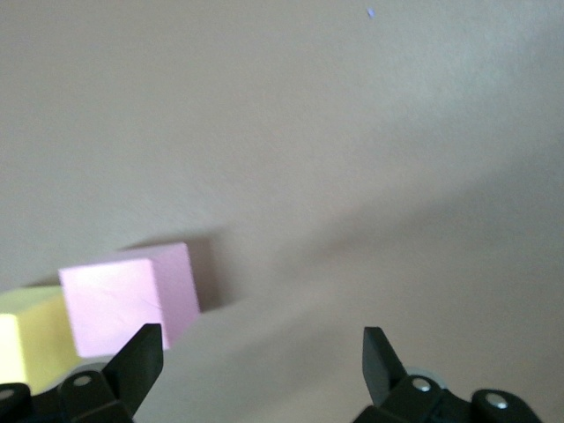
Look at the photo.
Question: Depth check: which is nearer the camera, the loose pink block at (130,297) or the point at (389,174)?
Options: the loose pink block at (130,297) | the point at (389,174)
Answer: the loose pink block at (130,297)

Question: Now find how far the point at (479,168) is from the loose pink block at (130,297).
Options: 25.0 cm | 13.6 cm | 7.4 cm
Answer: 25.0 cm

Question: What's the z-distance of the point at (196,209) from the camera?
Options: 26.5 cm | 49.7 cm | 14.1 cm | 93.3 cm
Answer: 26.5 cm

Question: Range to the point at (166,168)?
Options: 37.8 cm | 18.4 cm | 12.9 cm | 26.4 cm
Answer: 26.4 cm

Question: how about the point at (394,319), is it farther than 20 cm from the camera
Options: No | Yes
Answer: Yes

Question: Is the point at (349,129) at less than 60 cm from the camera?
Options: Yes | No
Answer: Yes

